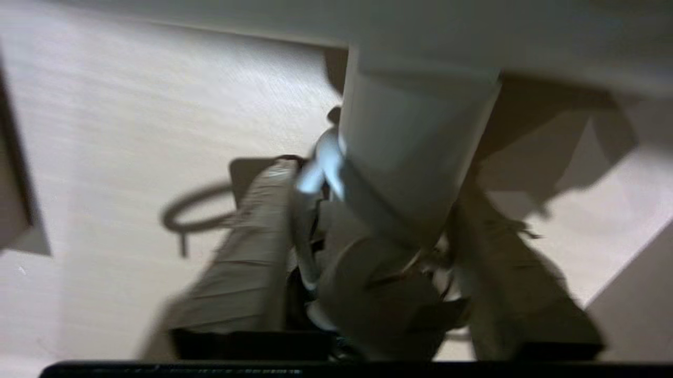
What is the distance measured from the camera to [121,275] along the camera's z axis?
16.8cm

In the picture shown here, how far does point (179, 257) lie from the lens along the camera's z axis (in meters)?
0.164

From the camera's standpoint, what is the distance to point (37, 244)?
156 mm

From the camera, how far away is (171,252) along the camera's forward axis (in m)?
0.162

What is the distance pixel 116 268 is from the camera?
16.6cm

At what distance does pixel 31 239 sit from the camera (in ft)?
0.506
